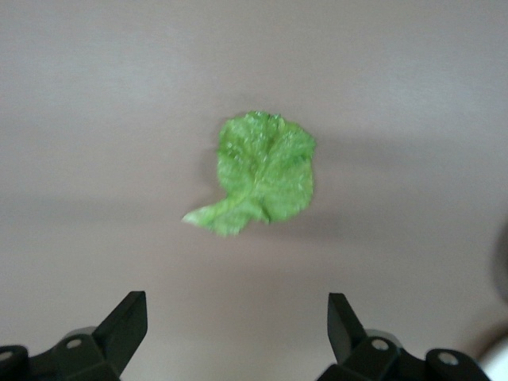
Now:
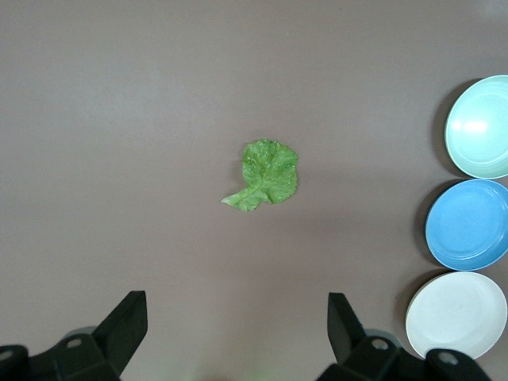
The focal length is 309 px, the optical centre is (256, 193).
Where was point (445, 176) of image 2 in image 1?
out of view
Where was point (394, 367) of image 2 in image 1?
on the gripper
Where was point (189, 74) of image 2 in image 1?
out of view
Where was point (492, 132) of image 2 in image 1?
out of view
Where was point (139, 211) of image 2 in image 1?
[42, 235]
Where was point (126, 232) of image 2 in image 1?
[23, 270]
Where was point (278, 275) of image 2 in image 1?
[277, 331]
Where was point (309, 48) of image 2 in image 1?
out of view
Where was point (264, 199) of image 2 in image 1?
[257, 216]
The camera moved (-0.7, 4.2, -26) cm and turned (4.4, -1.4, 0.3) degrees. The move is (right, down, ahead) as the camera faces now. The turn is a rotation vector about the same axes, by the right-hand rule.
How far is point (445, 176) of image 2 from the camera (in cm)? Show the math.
Same point in image 1: out of view, so can't triangulate
Depth ≈ 63.6 cm
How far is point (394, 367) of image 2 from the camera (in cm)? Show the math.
Same point in image 1: it moves with the camera, so can't triangulate
Depth ≈ 9.6 cm
